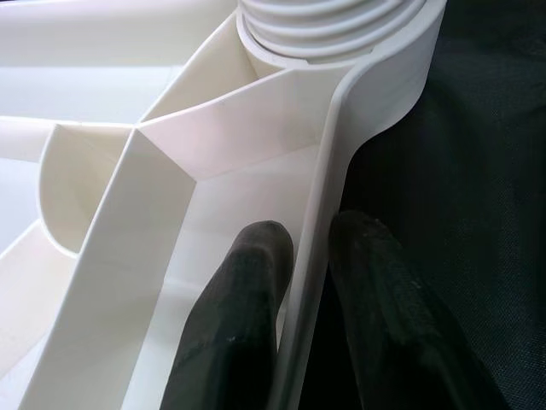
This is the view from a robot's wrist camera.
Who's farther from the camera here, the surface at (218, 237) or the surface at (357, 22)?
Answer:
The surface at (218, 237)
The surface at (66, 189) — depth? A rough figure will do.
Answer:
Approximately 6 in
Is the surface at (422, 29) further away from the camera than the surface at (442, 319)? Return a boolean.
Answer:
True
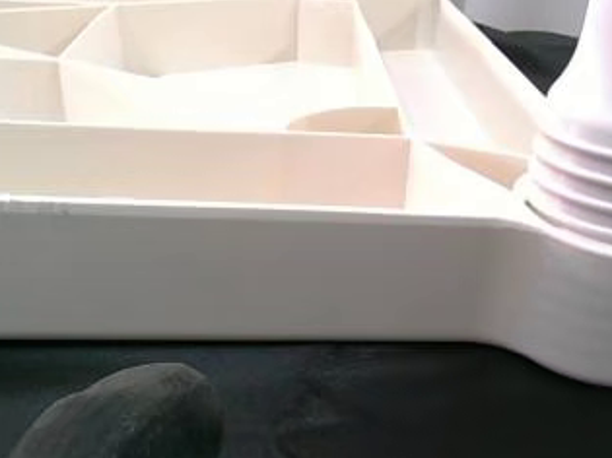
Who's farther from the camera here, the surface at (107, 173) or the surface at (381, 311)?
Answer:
The surface at (107, 173)
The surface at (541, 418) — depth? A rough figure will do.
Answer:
Approximately 6 in
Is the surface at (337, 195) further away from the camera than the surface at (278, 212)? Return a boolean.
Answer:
True
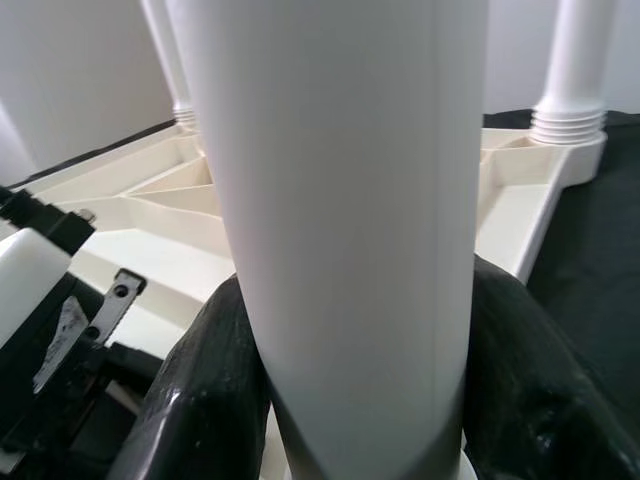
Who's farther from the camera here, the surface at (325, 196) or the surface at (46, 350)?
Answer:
The surface at (46, 350)
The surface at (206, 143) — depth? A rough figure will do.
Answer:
Approximately 2 in
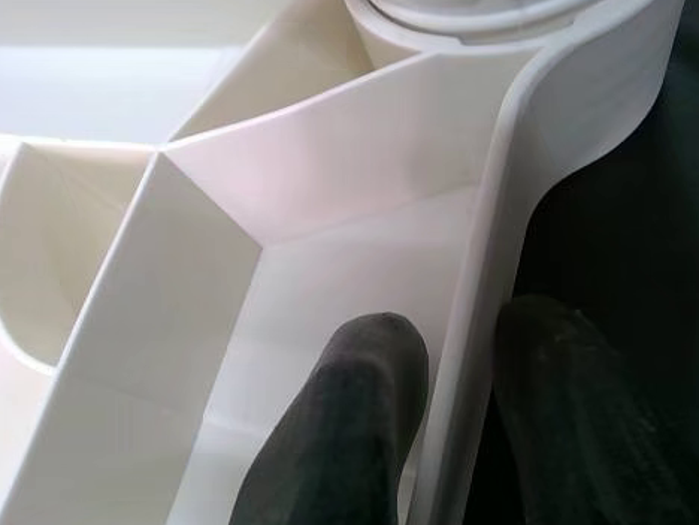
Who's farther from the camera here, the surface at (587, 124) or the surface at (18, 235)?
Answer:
The surface at (18, 235)
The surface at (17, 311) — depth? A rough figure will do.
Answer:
Approximately 6 in
